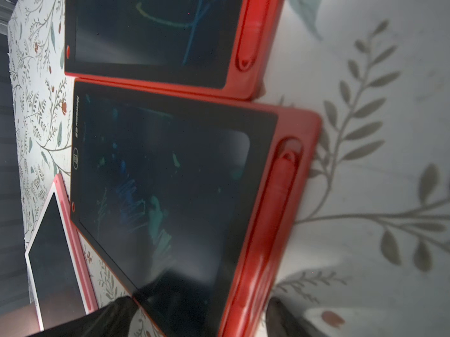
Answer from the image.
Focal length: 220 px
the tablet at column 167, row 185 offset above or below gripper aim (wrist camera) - 1.4 inches up.
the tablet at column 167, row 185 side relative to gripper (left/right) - Left.
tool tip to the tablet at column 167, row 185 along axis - 1.7 inches.
